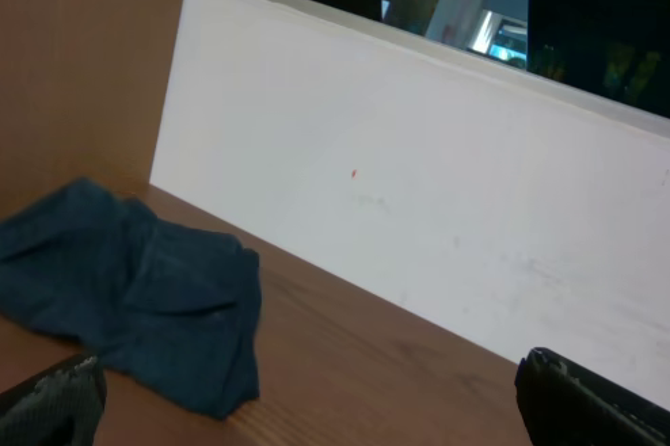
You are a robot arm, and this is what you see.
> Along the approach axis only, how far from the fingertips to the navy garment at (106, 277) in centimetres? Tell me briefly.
32 cm from the fingertips.
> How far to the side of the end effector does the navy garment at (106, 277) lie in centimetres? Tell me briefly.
22 cm to the left, approximately.
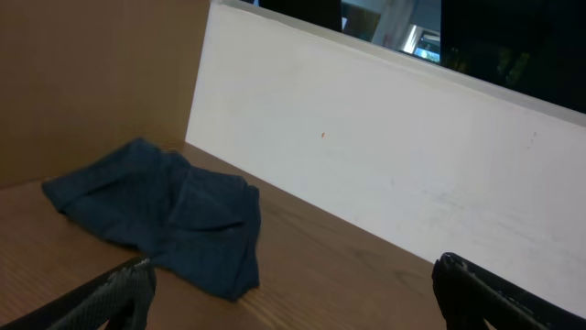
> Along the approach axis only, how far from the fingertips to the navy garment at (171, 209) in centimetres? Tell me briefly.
32 cm from the fingertips.
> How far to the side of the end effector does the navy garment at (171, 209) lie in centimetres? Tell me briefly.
19 cm to the left, approximately.
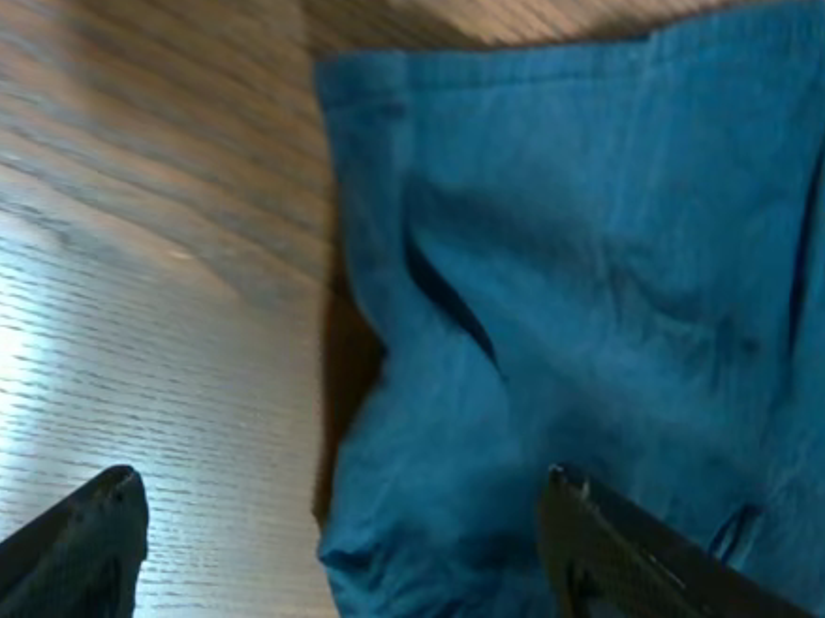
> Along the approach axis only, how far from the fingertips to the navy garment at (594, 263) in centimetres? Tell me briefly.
18 cm from the fingertips.
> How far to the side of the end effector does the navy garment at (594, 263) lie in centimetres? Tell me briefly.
11 cm to the right, approximately.
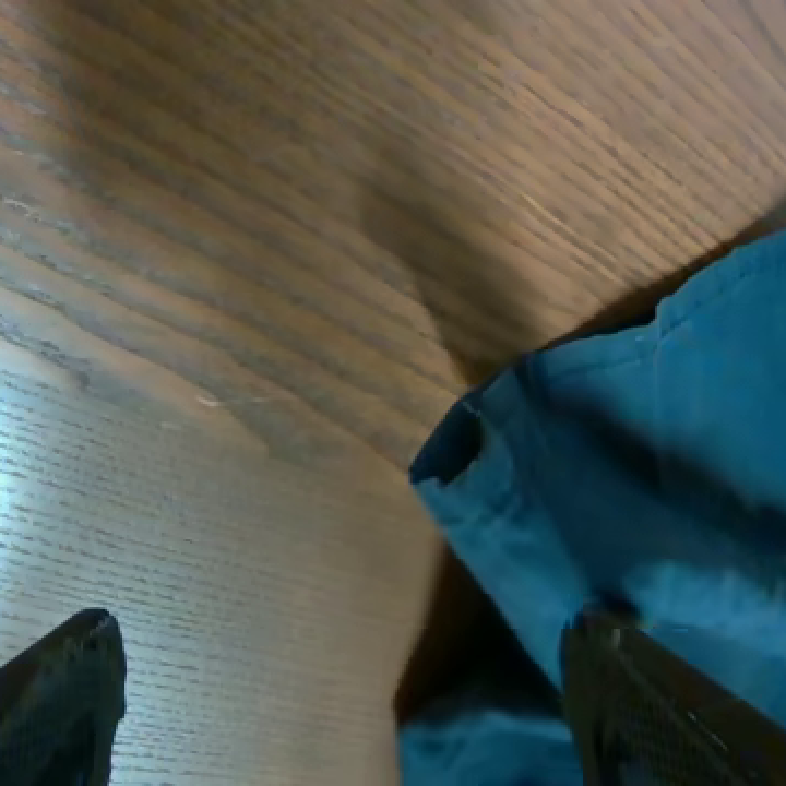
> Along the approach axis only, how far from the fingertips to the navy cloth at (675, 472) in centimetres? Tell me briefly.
16 cm from the fingertips.
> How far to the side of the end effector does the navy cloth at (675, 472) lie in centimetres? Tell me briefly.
13 cm to the right, approximately.
